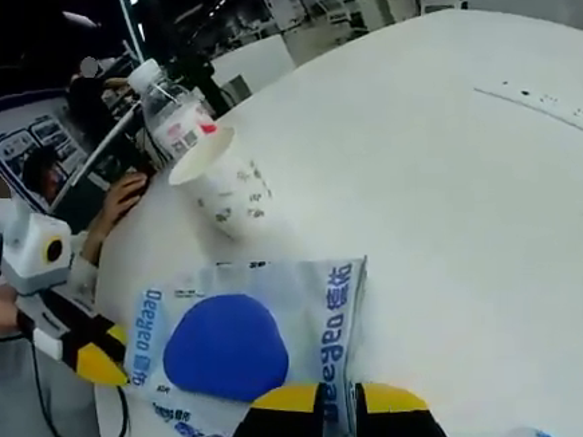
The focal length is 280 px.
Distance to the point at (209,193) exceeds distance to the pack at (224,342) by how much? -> Approximately 3.1 centimeters.
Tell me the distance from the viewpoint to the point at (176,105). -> Approximately 23.1 centimeters.
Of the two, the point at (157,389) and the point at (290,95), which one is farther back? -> The point at (290,95).
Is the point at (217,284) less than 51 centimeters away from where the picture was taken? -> Yes.
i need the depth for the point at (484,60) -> Approximately 29.1 centimeters.
